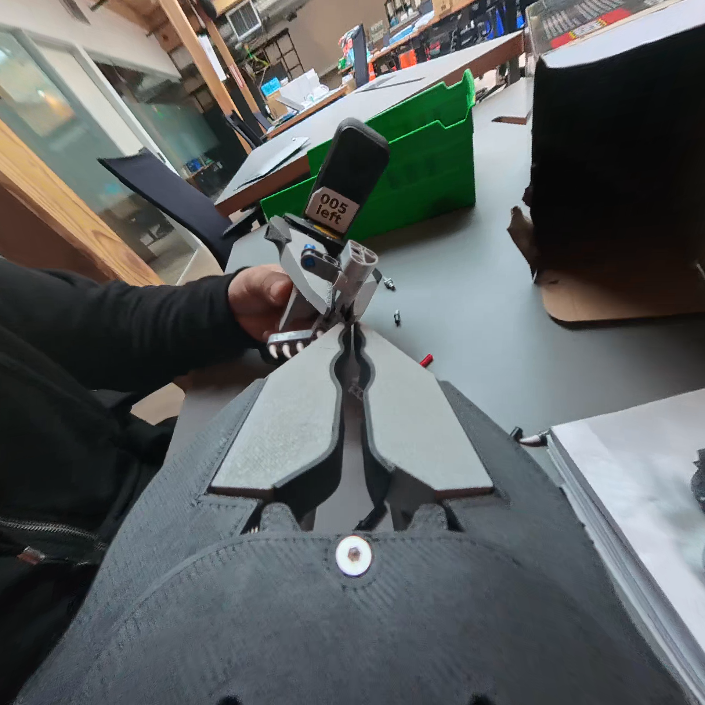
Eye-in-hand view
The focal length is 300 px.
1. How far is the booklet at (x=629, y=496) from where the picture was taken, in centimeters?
11.8 cm
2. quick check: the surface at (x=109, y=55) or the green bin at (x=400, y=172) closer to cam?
the green bin at (x=400, y=172)
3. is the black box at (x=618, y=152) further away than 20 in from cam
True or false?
false
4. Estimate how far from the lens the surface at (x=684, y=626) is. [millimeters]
91 mm
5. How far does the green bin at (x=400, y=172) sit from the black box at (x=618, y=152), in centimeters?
20.3 cm
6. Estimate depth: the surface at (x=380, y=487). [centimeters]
7.4 cm
